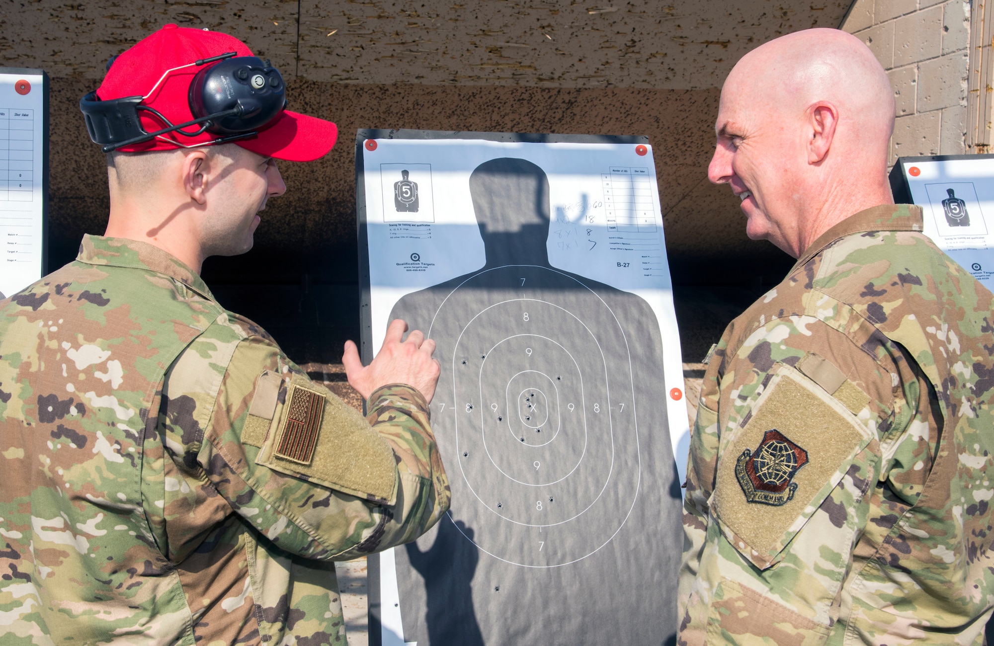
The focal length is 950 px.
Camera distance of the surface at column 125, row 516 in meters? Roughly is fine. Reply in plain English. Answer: 0.92 m, roughly.
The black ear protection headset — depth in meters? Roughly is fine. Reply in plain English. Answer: 1.01 m, roughly.
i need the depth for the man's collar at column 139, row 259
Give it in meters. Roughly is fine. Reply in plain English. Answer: Roughly 0.99 m.
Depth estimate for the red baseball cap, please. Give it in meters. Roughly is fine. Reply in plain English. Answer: That's 1.02 m.
